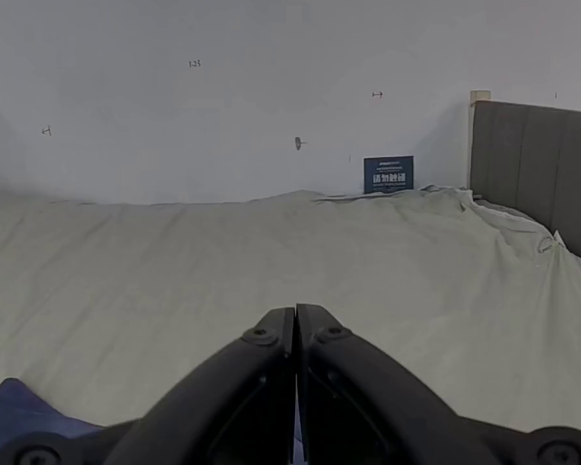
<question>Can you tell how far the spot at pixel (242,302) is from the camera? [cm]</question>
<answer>63.1</answer>
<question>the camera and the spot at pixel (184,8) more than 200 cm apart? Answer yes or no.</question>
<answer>no</answer>
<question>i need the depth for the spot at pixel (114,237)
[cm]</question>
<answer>90.1</answer>
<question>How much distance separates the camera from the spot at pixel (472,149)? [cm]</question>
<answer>106.3</answer>
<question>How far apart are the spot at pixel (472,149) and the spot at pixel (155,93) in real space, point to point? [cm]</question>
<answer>107.5</answer>
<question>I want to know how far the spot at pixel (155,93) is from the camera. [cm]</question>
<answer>113.4</answer>
